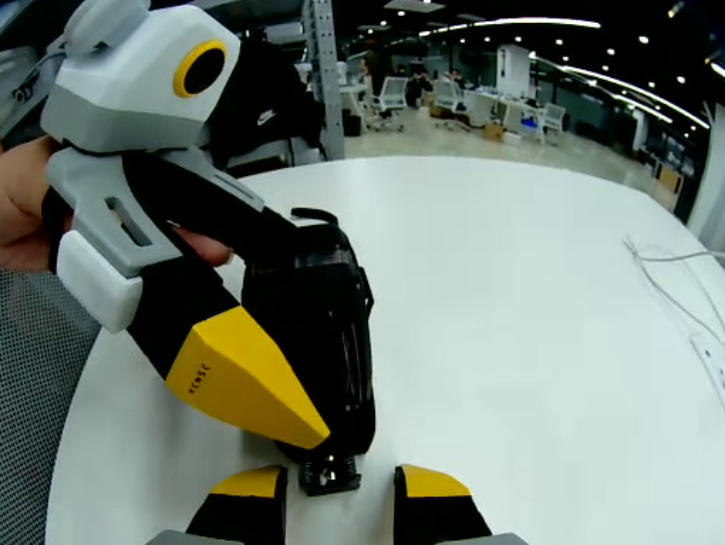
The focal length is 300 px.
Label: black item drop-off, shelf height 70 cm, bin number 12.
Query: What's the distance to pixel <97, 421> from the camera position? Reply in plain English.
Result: Depth: 11.9cm.
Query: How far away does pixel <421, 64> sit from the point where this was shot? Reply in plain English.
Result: Its depth is about 416.1cm.
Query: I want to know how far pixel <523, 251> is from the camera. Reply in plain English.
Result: That's 25.8cm.
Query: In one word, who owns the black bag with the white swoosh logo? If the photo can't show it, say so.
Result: Unknown
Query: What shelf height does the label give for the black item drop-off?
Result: The label gives a shelf height of 70 cm.
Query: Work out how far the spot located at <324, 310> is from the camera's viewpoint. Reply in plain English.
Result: I'd say 9.5cm.
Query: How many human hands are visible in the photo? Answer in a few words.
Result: One hand.
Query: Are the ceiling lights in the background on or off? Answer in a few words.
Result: They are on.
